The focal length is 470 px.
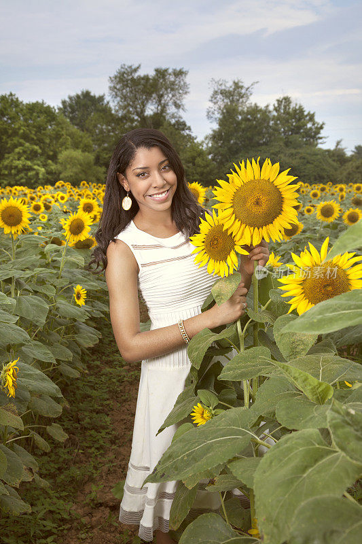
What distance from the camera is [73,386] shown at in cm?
405

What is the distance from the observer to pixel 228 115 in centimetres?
3862

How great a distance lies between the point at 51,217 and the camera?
20.6 ft

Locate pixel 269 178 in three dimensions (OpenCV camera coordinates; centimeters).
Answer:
(21, -22, 113)

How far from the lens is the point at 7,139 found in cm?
3322

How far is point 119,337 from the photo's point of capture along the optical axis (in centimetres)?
196

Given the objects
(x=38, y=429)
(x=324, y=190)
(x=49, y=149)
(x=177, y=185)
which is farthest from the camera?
(x=49, y=149)

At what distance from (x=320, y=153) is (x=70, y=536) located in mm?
24799

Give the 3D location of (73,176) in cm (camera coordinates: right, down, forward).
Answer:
(-667, -589, 2928)

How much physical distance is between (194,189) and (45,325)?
2.04 metres

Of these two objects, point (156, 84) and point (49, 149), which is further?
point (156, 84)

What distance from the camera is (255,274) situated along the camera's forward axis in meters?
1.18

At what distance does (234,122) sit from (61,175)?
49.3 feet

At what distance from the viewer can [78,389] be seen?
4090 millimetres

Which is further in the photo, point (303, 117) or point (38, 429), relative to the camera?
point (303, 117)

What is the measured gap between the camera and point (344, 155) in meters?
27.7

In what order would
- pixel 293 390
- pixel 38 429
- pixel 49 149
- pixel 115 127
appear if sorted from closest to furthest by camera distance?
pixel 293 390 → pixel 38 429 → pixel 49 149 → pixel 115 127

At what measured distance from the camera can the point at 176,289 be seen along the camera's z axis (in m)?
2.09

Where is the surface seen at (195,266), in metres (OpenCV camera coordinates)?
(0.07, -0.02, 2.11)

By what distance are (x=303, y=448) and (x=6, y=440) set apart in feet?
6.88

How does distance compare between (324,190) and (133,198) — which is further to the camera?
(324,190)

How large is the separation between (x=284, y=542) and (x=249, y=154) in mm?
32586

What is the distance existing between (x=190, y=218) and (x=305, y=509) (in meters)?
1.92
